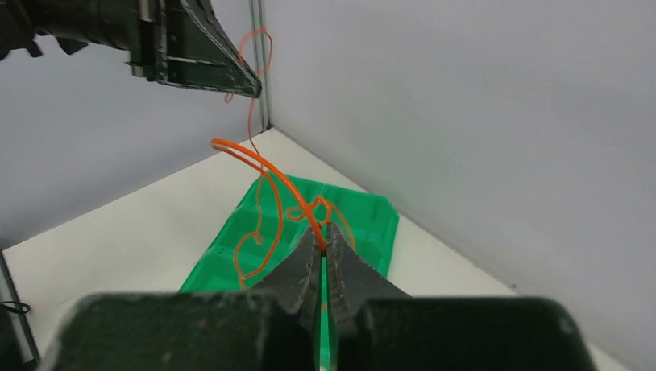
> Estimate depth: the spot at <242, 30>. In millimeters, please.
884
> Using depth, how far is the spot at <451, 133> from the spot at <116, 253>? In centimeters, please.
71.3
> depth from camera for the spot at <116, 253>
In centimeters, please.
71.3
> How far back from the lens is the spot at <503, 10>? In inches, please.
19.5
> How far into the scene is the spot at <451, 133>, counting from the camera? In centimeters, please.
65.2
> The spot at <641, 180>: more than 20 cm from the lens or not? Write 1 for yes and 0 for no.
1
